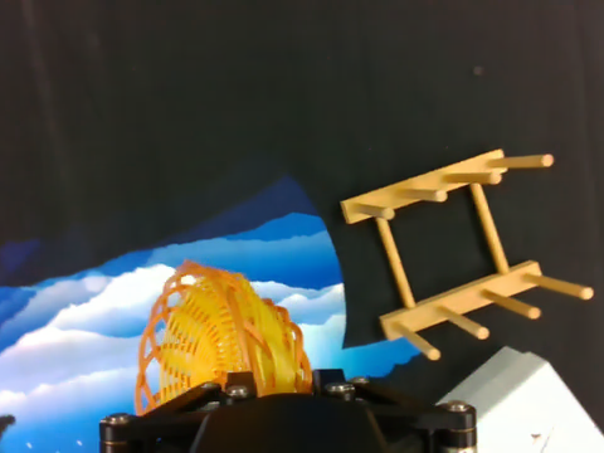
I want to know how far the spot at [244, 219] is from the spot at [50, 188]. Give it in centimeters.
The distance is about 17.1 cm.
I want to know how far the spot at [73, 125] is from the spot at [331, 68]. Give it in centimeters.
The distance is about 23.4 cm.
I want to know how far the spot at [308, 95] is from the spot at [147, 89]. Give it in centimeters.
The distance is about 14.3 cm.
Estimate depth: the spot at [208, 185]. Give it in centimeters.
About 51.2 cm from the camera.
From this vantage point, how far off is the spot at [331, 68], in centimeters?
52.2 cm or so.
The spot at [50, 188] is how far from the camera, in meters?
The spot at [50, 188] sits about 0.494 m away.
